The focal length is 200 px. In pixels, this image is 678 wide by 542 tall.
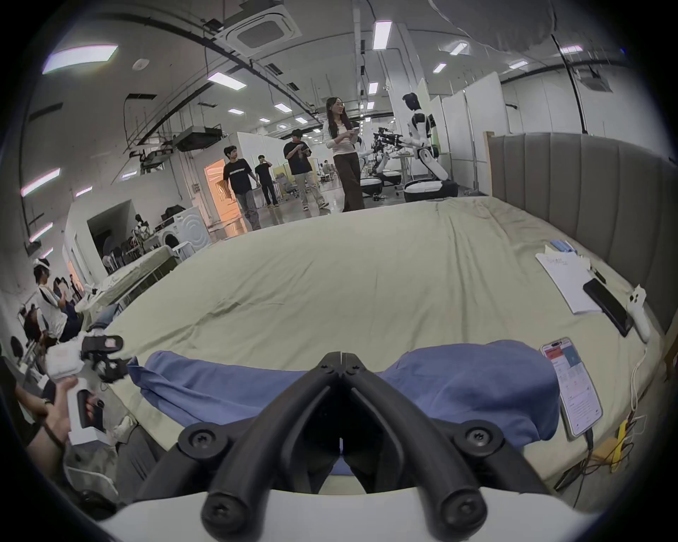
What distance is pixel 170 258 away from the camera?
5.514 feet

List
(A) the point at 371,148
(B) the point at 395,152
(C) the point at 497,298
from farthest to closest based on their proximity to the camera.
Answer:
(B) the point at 395,152, (A) the point at 371,148, (C) the point at 497,298

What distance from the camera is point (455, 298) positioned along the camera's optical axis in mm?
323

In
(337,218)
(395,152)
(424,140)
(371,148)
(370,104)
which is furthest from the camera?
(370,104)

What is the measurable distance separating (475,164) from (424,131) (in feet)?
4.429

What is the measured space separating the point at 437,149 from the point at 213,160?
7.746 metres

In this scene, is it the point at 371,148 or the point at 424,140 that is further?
the point at 371,148

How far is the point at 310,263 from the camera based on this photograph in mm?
585

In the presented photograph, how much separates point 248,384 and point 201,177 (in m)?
9.002

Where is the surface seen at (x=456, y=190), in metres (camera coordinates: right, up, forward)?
(1.499, 1.034, 2.154)

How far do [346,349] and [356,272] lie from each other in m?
0.226

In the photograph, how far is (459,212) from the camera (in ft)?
2.345

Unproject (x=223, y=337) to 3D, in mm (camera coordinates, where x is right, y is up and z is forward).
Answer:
(-242, -138, 362)

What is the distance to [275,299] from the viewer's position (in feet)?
1.481

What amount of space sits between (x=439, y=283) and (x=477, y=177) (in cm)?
337.2

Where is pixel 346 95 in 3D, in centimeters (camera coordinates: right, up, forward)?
(32.0, 699.6, 598.5)

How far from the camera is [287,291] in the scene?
0.471m

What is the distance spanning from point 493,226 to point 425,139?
6.593 feet

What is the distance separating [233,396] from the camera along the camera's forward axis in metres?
0.228

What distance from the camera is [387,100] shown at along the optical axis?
5711mm

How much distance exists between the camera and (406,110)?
431.0 centimetres

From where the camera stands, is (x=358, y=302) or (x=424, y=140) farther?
(x=424, y=140)

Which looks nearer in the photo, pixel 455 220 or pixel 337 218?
pixel 455 220
